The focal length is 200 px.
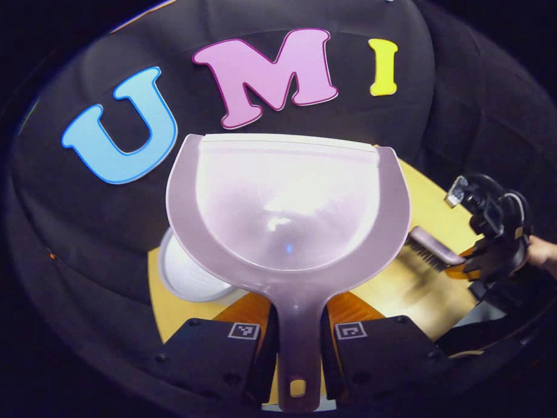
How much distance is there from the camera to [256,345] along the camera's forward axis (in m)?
0.057

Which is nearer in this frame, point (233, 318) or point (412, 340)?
point (412, 340)

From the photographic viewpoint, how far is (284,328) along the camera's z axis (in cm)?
8.2

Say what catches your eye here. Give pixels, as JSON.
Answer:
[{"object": "broom", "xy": [435, 249]}]

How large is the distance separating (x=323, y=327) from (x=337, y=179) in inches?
4.08

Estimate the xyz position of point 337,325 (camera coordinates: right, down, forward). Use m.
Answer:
(0.024, 0.057, 0.067)

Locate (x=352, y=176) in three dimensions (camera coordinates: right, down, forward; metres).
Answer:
(0.051, -0.025, 0.125)

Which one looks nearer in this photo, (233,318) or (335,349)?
(335,349)

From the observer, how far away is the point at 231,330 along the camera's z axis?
66mm

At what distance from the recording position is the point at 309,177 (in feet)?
0.420

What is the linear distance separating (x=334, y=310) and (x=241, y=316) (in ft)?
0.158

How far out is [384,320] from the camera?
0.063 meters

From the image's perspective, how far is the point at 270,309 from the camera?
0.089 meters

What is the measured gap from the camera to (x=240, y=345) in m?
0.056

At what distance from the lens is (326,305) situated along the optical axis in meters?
0.090

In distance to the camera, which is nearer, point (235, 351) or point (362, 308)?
point (235, 351)

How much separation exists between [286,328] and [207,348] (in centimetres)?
4.5
